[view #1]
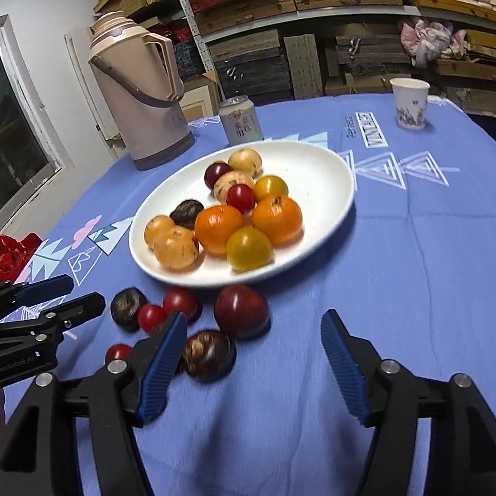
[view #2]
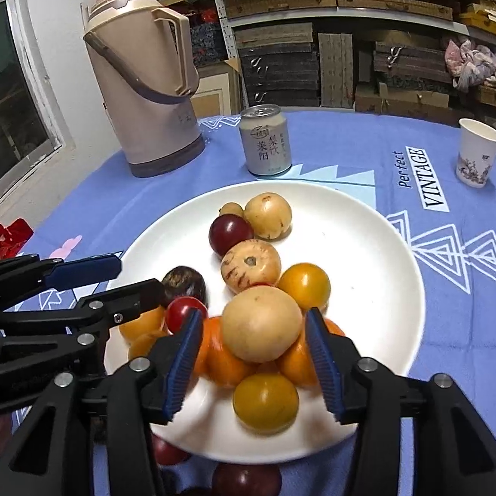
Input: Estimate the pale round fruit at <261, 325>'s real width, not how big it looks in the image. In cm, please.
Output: Approx. 4.3 centimetres
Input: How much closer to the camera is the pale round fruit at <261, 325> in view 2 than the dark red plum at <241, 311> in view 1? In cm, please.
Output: 5.3 centimetres
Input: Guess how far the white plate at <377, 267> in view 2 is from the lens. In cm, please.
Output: Approx. 20.3 centimetres
